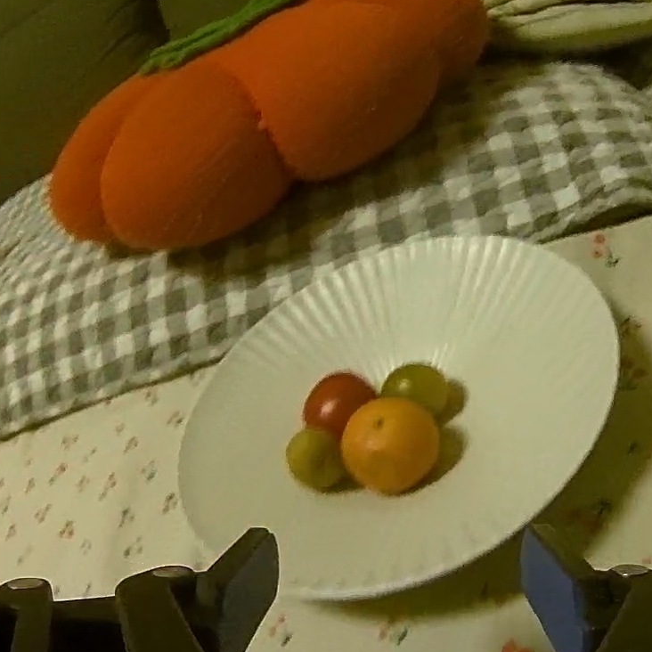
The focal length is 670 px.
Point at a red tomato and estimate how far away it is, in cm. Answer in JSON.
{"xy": [338, 395], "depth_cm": 31.2}
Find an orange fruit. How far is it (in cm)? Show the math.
Location: (392, 435)
Endpoints: (341, 445), (439, 445)
Apparent size = 439 - 341 = 98 px
Real size: about 4.2 cm
Distance = focal length * real size / apparent size = 670 * 4.2 / 98 = 28.7 cm
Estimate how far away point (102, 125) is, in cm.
42.6
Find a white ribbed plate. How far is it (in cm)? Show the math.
Location: (511, 322)
Endpoints: (202, 542), (598, 291)
Apparent size = sqrt((598 - 202)^2 + (542 - 291)^2) = 469 px
Real size: about 20.5 cm
Distance = focal length * real size / apparent size = 670 * 20.5 / 469 = 29.3 cm
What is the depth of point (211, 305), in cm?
42.3
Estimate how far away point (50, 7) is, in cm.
78.5
